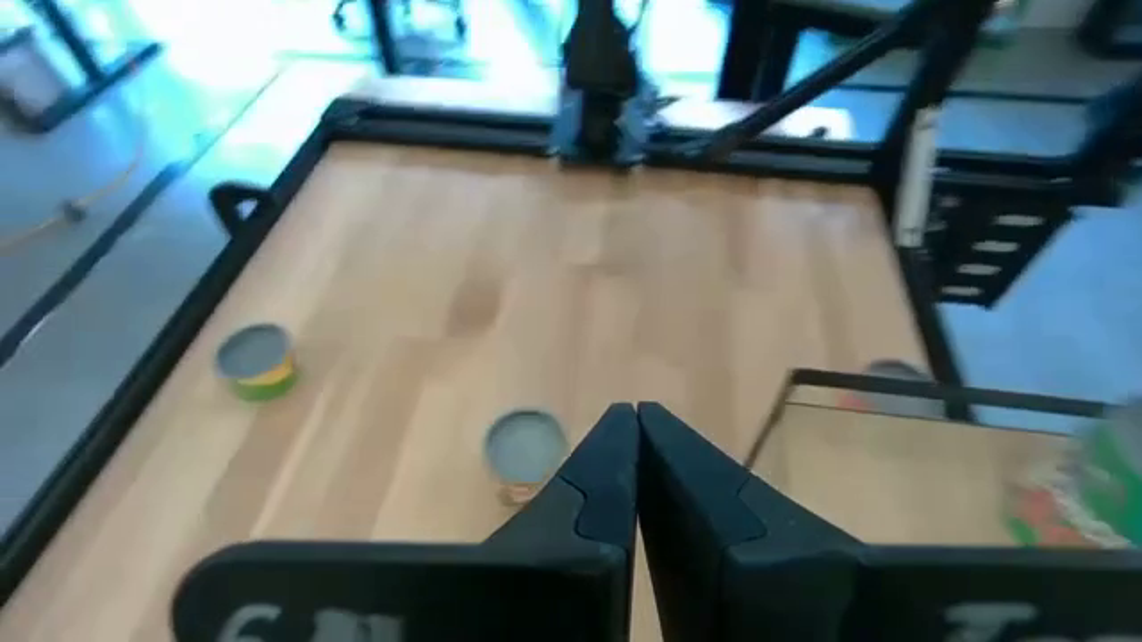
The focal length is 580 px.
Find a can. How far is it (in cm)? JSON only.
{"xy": [256, 353], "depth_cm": 52.0}
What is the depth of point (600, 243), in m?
0.660
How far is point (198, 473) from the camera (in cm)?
47.6
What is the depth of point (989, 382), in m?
1.563
